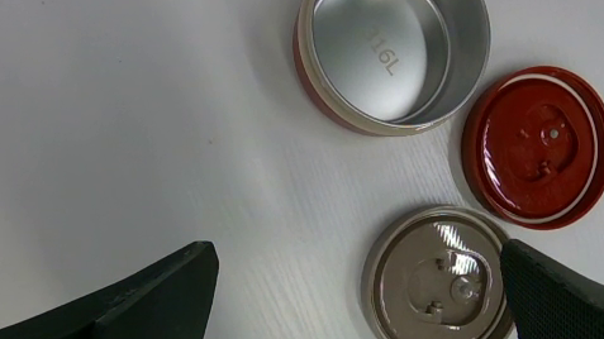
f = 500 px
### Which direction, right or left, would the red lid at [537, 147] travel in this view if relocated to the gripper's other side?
left

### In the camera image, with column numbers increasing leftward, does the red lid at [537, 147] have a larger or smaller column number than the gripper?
smaller

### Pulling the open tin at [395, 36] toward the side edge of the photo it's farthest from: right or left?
left

